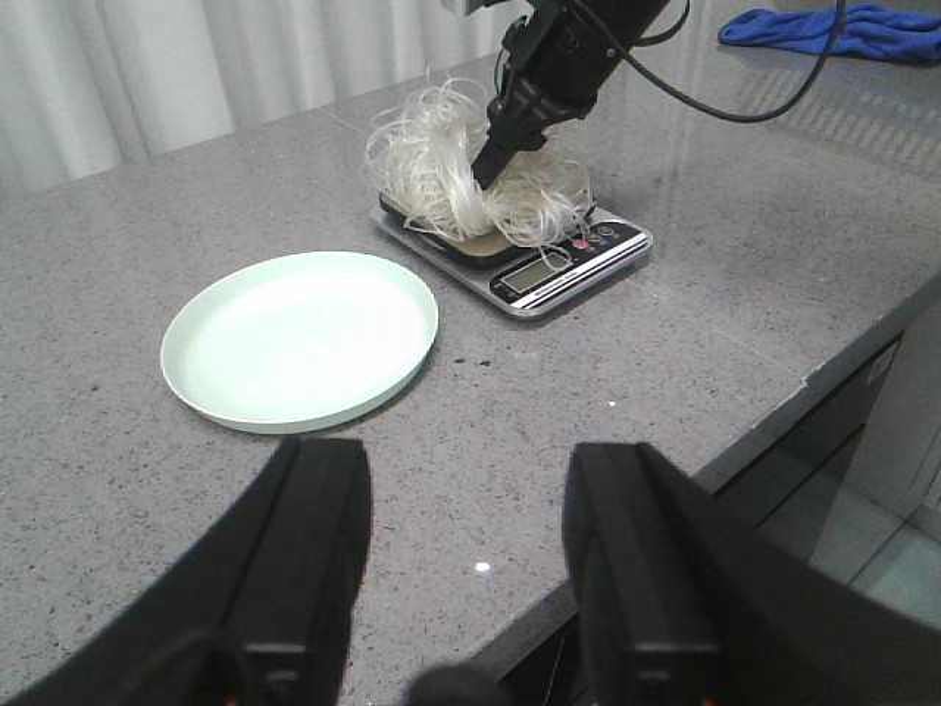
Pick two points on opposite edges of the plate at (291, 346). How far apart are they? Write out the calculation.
Real size ~ 17.9 cm
Edge pixels: (165, 376), (436, 309)
Size in the image = sqrt((436 - 165)**2 + (376 - 309)**2) = 279 px
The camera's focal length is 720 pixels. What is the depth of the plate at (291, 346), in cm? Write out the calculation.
Depth = focal length * real size / size in the image = 720 * 17.9 / 279 = 46.2 cm
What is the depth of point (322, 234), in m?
0.625
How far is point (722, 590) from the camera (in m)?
0.077
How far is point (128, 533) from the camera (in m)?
0.386
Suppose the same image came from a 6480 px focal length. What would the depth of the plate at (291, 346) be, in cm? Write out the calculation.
Depth = focal length * real size / size in the image = 6480 * 17.9 / 279 = 415.7 cm
